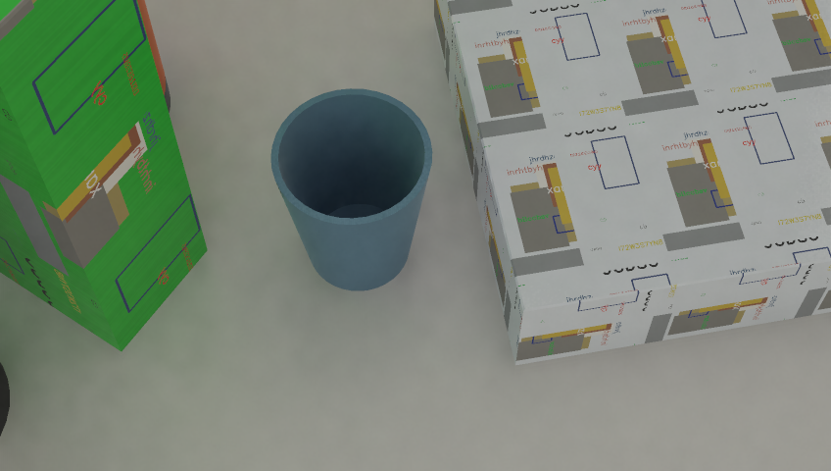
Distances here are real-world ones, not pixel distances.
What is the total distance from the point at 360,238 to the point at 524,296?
0.230ft

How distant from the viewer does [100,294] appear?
0.549 metres

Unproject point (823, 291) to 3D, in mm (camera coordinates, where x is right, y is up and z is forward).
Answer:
(173, -24, 581)

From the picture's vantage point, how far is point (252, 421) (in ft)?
1.896

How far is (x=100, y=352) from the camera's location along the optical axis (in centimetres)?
59.4

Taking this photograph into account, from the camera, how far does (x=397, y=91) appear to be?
2.170 ft

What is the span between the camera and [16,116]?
438 mm

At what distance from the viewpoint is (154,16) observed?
68.5cm

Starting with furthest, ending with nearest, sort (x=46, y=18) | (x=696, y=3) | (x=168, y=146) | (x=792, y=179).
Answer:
(x=696, y=3)
(x=792, y=179)
(x=168, y=146)
(x=46, y=18)

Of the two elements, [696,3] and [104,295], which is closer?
[104,295]

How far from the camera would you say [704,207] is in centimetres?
56.7

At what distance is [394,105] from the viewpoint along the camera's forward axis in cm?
56.5

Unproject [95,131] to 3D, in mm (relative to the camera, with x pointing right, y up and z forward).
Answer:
(-113, 37, 484)

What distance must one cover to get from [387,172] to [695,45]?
0.148 m

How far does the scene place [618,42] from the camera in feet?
1.997

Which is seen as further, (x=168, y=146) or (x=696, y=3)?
(x=696, y=3)

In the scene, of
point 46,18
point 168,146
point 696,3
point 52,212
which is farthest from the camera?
point 696,3

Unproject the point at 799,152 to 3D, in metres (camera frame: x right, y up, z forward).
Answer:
(0.163, 0.035, 0.580)

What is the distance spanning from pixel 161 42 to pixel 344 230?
0.624 ft

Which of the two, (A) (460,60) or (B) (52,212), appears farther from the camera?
(A) (460,60)

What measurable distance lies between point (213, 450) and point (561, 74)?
0.725 feet

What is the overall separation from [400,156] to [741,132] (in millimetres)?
146

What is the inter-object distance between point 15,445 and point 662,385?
27.5 cm
